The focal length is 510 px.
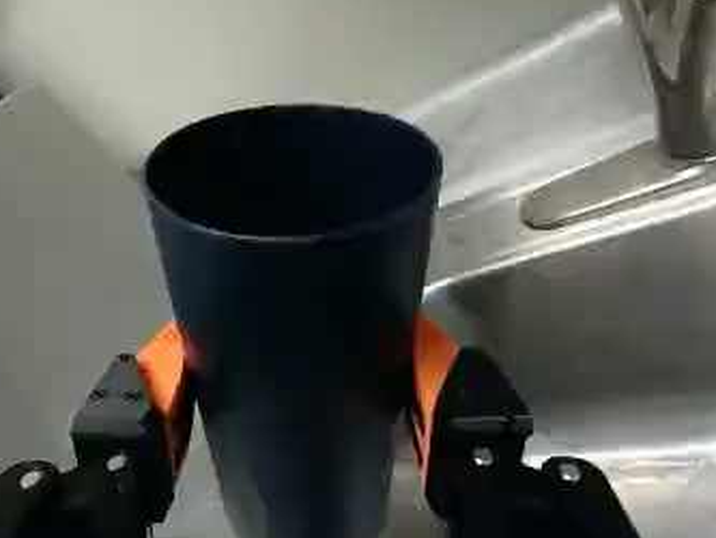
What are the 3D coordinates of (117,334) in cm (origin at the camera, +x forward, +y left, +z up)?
(47.7, 23.3, -6.4)

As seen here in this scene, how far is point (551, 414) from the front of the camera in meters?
0.496

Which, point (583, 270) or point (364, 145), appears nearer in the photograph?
point (364, 145)

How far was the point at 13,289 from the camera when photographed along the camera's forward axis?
15.66 inches

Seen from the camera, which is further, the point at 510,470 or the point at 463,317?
the point at 463,317

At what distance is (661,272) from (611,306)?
43 millimetres

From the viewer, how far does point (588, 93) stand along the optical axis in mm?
444

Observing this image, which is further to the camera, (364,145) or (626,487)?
(626,487)

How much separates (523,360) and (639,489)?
0.130 meters

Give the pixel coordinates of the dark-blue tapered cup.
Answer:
(306,485)

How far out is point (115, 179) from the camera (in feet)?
1.685

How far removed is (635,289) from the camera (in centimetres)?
40.7

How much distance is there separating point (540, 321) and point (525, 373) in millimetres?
62

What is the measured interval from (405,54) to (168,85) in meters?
0.253

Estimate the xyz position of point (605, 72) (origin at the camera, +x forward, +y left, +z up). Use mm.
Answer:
(431, -198, 160)

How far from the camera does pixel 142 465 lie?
12.1 centimetres

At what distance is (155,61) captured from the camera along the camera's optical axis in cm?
50.6

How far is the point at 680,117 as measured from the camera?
13.70 inches
